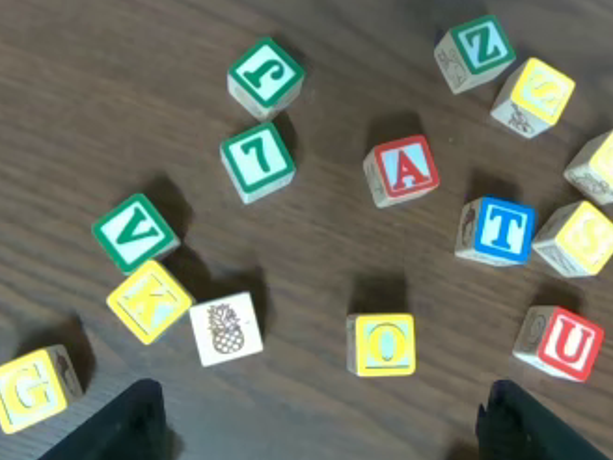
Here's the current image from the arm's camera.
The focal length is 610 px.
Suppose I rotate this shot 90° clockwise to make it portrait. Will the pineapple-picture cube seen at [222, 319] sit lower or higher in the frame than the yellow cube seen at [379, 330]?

Higher.

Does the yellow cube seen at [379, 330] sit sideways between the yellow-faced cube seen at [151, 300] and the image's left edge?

No.

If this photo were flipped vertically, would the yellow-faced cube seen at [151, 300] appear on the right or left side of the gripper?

Left.

